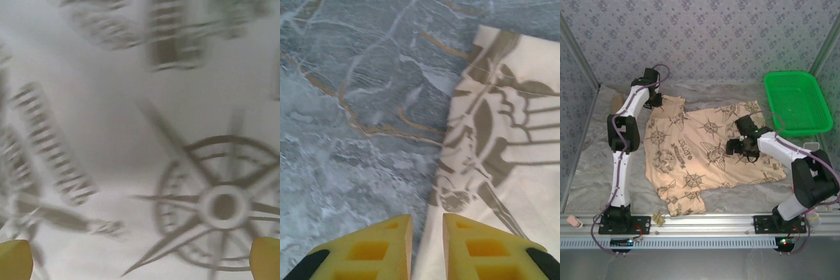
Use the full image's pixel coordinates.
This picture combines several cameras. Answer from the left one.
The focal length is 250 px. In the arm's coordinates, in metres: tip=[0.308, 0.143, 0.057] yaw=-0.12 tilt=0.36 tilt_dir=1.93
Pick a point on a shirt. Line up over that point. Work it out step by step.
Shirt: pixel (125, 162)
Spot straight below the gripper: (153, 213)
Error right in the picture ≈ -0.014 m
Error up in the picture ≈ 0.026 m
Picture right, in the arm's axes = (cos(yaw), sin(yaw)) = (cos(-0.12), sin(-0.12)) = (0.993, -0.120)
Picture up, in the arm's axes = (-sin(yaw), cos(yaw)) = (0.120, 0.993)
Move = error right × picture right + error up × picture up = -0.014 × (0.993, -0.120) + 0.026 × (0.120, 0.993) = (-0.011, 0.027) m
Goal = tip + move = (0.308, 0.143) + (-0.011, 0.027) = (0.297, 0.170) m
Length of the move = √((-0.011)² + 0.027²) = 0.029 m
Lined up to begin with (within 0.02 m)? 0.029 ≥ 0.02, so no
